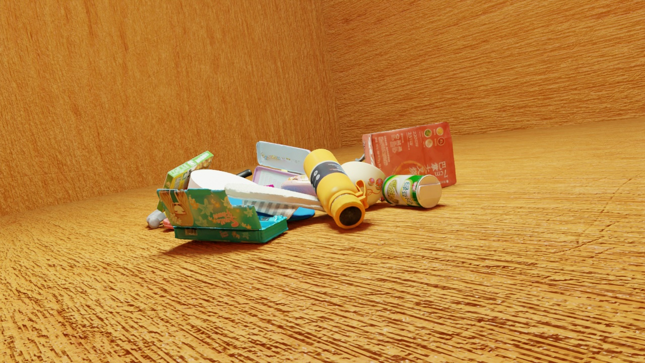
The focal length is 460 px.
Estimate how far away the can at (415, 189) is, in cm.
98.1
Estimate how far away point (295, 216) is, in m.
1.061
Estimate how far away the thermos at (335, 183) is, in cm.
94.8
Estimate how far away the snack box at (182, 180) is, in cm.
125.7
